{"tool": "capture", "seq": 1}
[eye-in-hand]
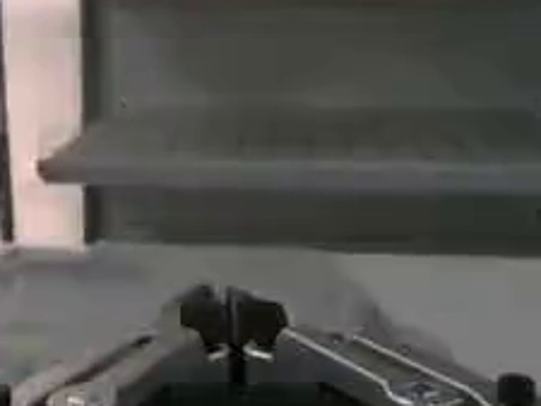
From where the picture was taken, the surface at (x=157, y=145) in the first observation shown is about 126cm away.
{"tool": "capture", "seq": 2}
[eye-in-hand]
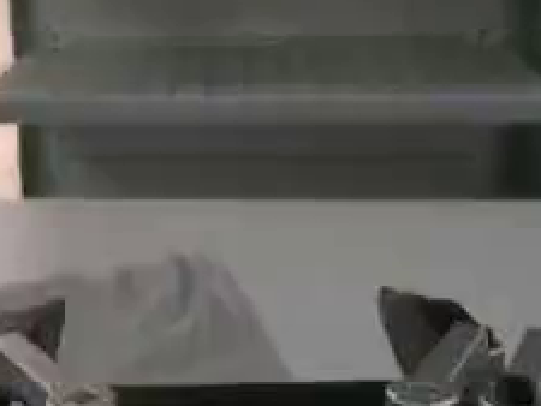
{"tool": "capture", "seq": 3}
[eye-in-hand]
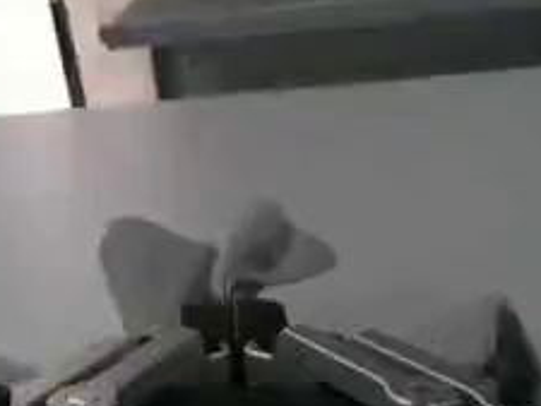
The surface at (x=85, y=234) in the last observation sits 43cm from the camera.
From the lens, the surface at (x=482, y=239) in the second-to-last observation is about 56cm away.
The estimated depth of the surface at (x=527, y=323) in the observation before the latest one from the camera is 46cm.
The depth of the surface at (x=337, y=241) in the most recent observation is 39cm.
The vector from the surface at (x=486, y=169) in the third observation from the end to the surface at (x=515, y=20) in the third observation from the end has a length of 43cm.
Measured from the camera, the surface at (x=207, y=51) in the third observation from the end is 150cm away.
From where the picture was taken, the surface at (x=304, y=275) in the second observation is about 50cm away.
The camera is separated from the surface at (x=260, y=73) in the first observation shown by 151cm.
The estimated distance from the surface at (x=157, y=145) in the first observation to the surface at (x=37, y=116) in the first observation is 64cm.
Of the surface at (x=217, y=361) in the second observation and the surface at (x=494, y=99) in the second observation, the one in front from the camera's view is the surface at (x=217, y=361) in the second observation.
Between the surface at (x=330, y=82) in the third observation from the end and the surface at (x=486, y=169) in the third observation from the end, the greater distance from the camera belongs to the surface at (x=330, y=82) in the third observation from the end.
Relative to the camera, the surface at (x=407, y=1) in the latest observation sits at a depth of 108cm.
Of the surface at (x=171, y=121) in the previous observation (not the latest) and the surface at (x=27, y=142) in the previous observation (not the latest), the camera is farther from the surface at (x=27, y=142) in the previous observation (not the latest).
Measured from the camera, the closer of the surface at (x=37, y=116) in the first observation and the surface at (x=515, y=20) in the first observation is the surface at (x=515, y=20) in the first observation.
